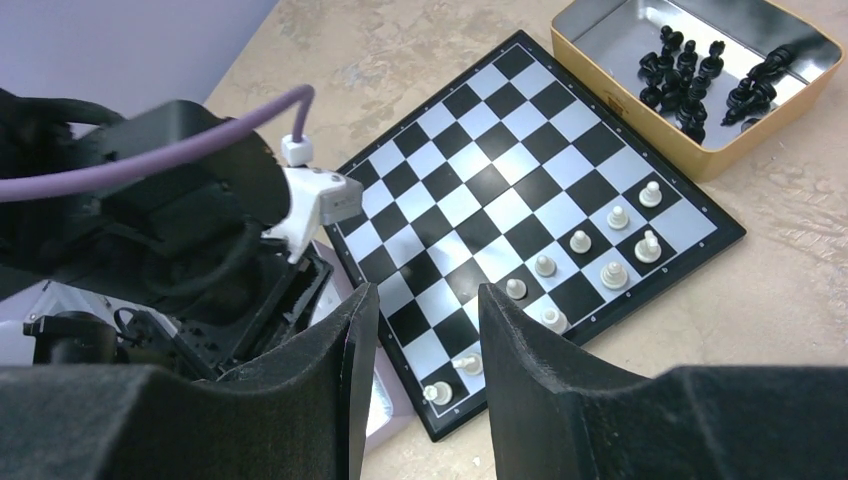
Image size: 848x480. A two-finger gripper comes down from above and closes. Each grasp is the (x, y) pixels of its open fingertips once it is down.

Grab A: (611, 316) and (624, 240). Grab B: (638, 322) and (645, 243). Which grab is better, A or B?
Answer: A

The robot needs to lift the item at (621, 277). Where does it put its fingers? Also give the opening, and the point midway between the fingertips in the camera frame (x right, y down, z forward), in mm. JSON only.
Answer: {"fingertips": [[603, 297], [621, 258]], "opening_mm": 32, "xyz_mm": [134, 23, 321]}

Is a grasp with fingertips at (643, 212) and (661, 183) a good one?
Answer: Yes

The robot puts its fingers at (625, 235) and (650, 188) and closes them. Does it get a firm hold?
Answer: No

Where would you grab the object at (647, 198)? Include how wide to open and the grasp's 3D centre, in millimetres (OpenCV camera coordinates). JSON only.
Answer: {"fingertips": [[638, 212], [661, 181]], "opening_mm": 31, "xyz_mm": [168, -38, 333]}

